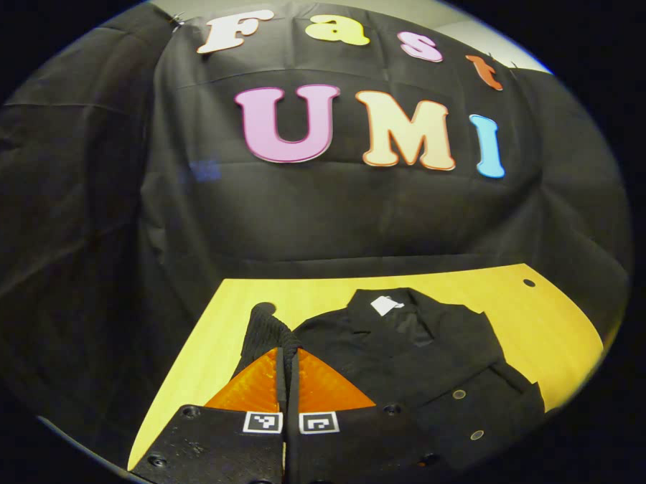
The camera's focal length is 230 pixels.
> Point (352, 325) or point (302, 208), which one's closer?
point (352, 325)
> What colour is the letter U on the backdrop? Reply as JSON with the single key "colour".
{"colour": "pink"}
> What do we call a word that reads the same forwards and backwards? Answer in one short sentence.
A word that reads the same both ways is called a palindrome.
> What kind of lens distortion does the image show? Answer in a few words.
Wide fisheye distortion with dark corners
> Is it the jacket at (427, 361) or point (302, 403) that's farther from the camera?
jacket at (427, 361)
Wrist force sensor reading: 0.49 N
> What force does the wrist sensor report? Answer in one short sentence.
The wrist sensor reports a force of 0.49 N.
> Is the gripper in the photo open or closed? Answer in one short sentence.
The gripper looks closed, or very nearly so, with its two fingers together.
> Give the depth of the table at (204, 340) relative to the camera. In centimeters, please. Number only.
32.6
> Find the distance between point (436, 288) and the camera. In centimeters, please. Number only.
53.8
